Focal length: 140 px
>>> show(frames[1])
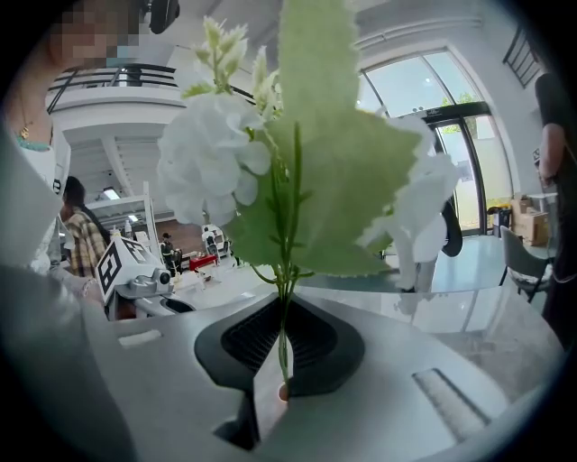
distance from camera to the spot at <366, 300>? around 0.422 meters
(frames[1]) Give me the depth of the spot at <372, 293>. around 0.446 meters
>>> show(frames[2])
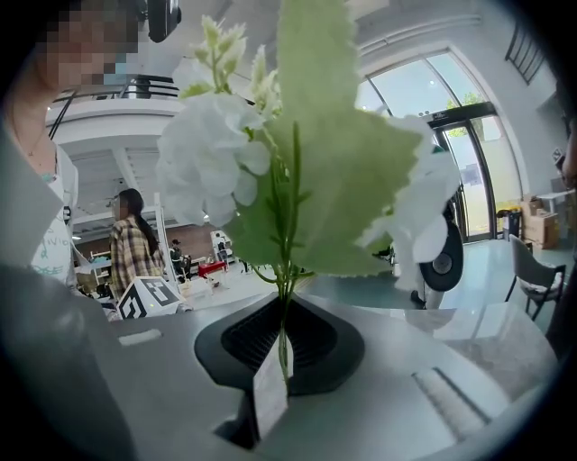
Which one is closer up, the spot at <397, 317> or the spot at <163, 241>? the spot at <397, 317>
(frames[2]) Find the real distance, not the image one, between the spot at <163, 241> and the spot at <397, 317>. around 1.642 meters
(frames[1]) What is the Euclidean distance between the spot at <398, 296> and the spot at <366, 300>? around 0.118 meters
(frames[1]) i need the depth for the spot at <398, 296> around 0.378 meters
